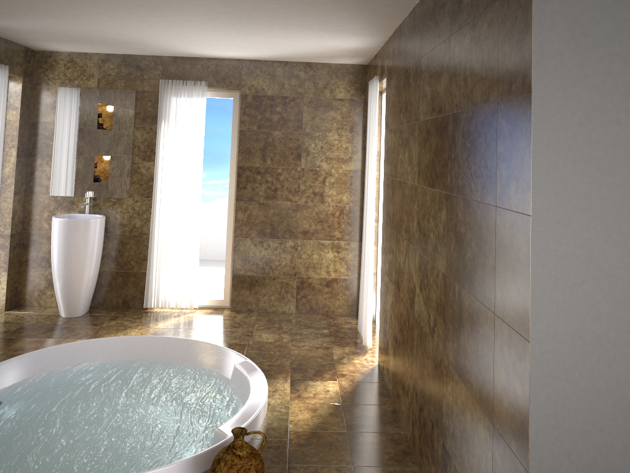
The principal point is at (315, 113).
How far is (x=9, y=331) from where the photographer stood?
4.44 m

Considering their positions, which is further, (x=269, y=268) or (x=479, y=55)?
(x=269, y=268)

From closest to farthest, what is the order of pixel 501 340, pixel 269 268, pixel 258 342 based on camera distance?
pixel 501 340 → pixel 258 342 → pixel 269 268

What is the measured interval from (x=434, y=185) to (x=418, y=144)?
432 millimetres

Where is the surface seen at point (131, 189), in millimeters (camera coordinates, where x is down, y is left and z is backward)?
(744, 1811, -5260)

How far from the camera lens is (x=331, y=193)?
17.5 ft

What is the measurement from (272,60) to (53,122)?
2.26 m

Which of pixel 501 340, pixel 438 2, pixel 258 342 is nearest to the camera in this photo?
pixel 501 340

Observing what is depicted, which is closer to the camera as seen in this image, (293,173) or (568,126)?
(568,126)

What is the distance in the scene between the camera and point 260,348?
12.9 ft

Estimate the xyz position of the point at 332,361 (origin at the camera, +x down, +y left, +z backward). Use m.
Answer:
(1.89, -0.13, -4.06)

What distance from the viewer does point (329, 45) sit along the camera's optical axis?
4527mm

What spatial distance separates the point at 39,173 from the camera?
5.24m

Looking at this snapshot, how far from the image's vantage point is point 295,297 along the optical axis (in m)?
5.24

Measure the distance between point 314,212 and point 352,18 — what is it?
2.37m

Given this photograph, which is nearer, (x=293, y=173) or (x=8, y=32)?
(x=8, y=32)

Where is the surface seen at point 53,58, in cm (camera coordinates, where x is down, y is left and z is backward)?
(-55, 262, -532)

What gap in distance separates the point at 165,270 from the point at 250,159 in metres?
1.35

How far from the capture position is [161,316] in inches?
197

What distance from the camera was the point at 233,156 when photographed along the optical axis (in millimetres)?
5420

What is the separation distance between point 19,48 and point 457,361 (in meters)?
4.71

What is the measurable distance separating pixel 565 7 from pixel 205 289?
17.9 ft

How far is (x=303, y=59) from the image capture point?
527 cm
